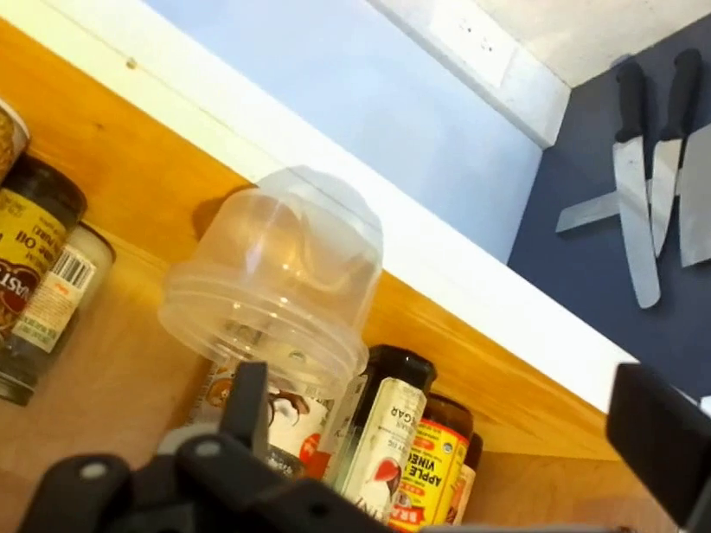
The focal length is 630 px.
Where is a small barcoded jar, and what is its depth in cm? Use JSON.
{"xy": [59, 303], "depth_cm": 46.9}
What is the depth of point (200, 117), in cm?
32.4
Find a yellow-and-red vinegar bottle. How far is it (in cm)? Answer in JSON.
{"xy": [426, 475], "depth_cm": 50.8}
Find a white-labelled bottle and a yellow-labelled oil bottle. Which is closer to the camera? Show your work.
White-labelled bottle: at (382, 442), depth ≈ 44.5 cm
Yellow-labelled oil bottle: at (3, 268), depth ≈ 39.0 cm
Depths: 39.0 < 44.5
Closer to the camera: yellow-labelled oil bottle
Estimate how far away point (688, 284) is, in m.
0.559
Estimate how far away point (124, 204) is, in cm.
42.6
